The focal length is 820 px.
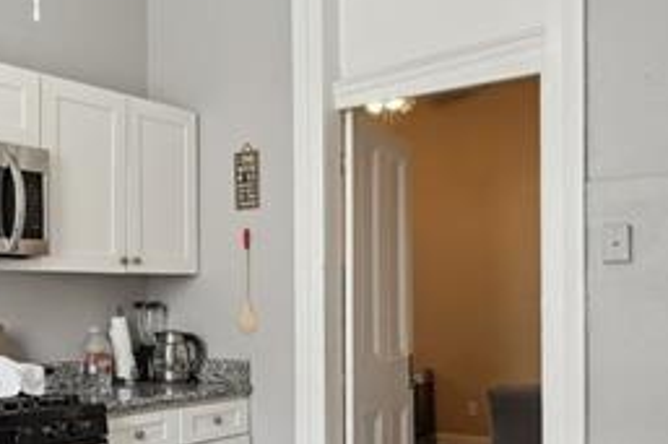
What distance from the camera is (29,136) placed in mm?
2963

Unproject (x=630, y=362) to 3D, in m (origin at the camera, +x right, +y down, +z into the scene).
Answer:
(0.90, 0.45, 2.73)

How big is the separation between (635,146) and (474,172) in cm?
436

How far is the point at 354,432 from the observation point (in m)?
3.45

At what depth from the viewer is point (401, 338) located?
4.00 meters

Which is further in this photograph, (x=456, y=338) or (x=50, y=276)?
(x=456, y=338)

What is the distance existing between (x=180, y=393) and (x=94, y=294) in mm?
744

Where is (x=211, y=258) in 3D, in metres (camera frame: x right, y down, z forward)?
(-0.56, 0.17, 3.65)

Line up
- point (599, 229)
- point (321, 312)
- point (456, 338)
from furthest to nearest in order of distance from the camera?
1. point (456, 338)
2. point (321, 312)
3. point (599, 229)

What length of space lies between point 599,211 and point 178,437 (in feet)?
5.47

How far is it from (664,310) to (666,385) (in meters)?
0.23

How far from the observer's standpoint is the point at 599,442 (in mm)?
2755

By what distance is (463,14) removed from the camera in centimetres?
331

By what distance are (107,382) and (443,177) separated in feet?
14.6

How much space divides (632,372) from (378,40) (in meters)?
1.61

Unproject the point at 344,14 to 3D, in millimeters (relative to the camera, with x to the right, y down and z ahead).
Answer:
(18, -853, 3579)

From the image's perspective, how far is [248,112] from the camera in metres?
3.63

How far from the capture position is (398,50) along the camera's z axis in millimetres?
3434

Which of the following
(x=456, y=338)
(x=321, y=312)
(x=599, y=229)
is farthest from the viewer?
(x=456, y=338)

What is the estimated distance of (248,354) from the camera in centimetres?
350

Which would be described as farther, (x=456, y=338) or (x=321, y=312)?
(x=456, y=338)

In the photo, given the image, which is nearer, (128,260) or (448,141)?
(128,260)

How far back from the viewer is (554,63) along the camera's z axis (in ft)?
9.65
